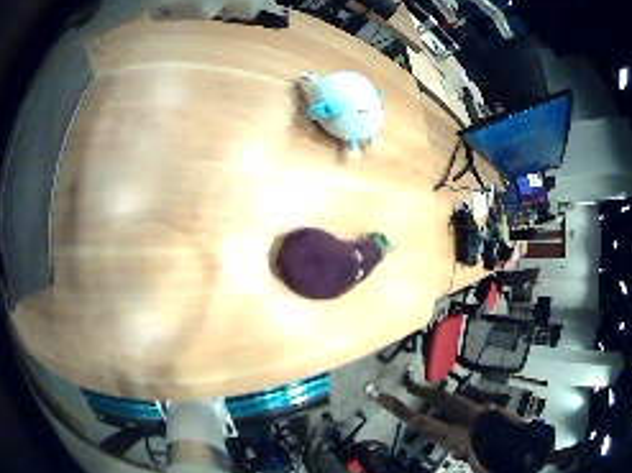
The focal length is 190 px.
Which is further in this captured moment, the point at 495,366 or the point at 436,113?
the point at 495,366

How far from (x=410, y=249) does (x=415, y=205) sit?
103mm

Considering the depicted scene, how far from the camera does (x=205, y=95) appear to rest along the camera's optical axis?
21.0 cm

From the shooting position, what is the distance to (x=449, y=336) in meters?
0.967

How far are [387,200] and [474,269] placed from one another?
2.292 ft

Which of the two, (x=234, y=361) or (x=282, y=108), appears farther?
(x=282, y=108)

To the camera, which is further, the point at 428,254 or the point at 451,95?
the point at 451,95

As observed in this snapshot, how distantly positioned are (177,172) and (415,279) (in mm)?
477

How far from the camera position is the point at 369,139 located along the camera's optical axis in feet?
0.991

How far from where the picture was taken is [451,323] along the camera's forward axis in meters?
0.975

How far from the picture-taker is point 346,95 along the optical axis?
220mm

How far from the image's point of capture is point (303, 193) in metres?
0.278

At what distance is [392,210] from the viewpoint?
36.1cm

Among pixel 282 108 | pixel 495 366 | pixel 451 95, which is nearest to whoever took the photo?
pixel 282 108

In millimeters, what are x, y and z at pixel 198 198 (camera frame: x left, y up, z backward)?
(147, 45, -217)

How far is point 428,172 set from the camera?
1.407 ft

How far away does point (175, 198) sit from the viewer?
20.4 centimetres

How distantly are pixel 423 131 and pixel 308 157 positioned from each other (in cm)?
37.9

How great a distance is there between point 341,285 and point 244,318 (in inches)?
5.36

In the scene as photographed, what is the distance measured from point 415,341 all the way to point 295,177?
1786mm

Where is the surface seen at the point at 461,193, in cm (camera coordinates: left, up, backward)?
(-58.7, 17.4, -62.4)

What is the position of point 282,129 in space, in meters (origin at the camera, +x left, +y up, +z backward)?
(0.054, 0.160, -0.262)

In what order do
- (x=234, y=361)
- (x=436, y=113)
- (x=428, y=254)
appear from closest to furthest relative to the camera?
(x=234, y=361), (x=428, y=254), (x=436, y=113)
